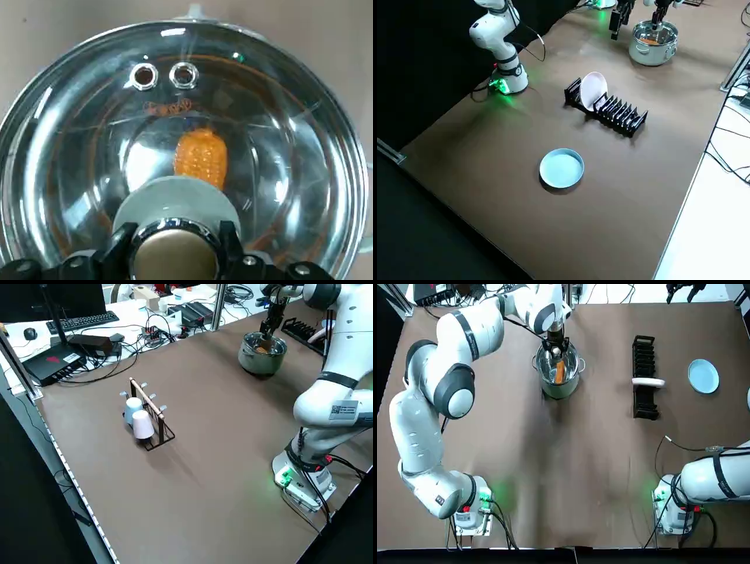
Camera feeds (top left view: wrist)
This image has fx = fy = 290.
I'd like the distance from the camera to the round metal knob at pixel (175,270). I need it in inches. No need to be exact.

5 in

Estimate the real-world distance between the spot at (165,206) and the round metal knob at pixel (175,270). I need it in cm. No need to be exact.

3 cm

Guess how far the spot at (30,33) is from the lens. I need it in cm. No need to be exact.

31 cm

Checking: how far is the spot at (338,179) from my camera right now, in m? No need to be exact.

0.20 m

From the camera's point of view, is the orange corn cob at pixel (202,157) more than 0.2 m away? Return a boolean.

true

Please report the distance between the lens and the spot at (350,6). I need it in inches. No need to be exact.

12 in

